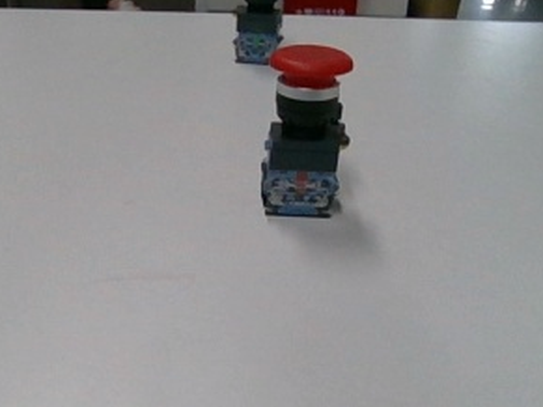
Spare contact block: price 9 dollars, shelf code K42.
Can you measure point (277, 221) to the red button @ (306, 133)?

47 millimeters

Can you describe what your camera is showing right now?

I see a push-button switch with a red mushroom-shaped top standing on a white table, with another switch behind it that is partly out of view.

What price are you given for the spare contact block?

9 dollars

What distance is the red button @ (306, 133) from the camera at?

344 millimeters

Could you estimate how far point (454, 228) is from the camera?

372 millimeters

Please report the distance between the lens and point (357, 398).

255 millimeters

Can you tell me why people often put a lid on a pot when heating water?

A lid keeps the heat in, so the water boils faster.

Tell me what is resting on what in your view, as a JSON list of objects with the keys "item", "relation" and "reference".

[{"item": "nearer switch", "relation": "on", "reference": "white surface"}, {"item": "farther switch", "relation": "on", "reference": "white surface"}]

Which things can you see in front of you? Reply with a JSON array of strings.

["push-button switch with a red mushroom-shaped top", "second switch, partly cut off at the top", "white tabletop", "red object with white writing in the background"]

